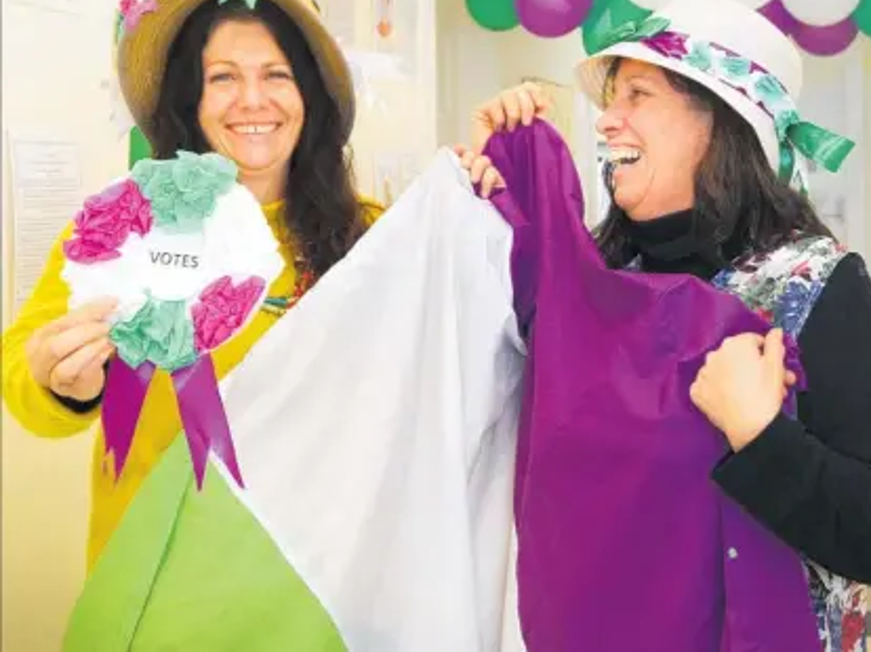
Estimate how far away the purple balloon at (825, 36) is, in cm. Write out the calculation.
Edge pixels: (793, 38), (858, 32)
Physical size ≈ 24.9 cm
Size in the image = √((858 - 793)² + (38 - 32)²) = 65 px
Focal length ≈ 1230 px
Depth = focal length · physical size / size in the image = 1230 · 24.9 / 65 = 471.2 cm
